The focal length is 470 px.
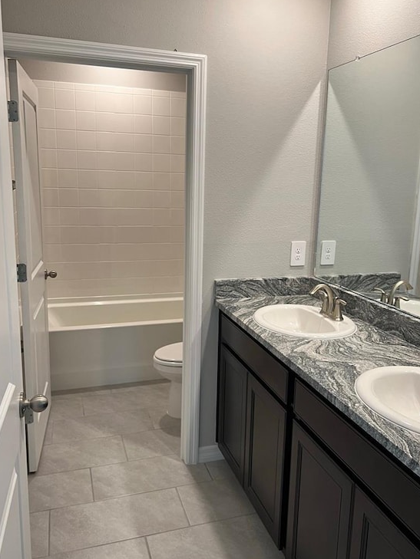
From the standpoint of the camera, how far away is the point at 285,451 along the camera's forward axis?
5.74 feet

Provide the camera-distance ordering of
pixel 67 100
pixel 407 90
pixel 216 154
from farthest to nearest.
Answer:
pixel 67 100 > pixel 216 154 > pixel 407 90

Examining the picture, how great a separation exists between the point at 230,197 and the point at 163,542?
1587 millimetres

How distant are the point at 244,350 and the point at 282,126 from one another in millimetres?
1117

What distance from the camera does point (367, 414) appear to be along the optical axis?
4.10ft

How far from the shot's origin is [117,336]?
3472 millimetres

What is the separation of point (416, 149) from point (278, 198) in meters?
0.75

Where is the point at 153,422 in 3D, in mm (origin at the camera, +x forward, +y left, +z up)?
(3011, 359, -909)

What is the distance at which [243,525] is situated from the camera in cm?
212

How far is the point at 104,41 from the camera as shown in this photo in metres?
2.07

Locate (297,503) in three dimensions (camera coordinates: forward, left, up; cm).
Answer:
(167, -31, -80)

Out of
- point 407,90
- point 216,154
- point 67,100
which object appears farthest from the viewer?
point 67,100

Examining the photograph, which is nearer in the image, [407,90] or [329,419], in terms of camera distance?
[329,419]

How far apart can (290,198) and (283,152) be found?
236 mm

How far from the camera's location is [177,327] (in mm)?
3623

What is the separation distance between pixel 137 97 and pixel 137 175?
2.04 ft

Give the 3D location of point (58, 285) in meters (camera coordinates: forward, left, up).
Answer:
(3.90, 1.23, -0.05)

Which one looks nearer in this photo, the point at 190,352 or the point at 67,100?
the point at 190,352

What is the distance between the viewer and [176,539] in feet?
6.65

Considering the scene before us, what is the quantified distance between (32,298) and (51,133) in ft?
5.71

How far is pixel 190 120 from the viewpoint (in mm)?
2237

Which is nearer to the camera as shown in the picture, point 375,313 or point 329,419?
point 329,419

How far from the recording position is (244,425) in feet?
7.11
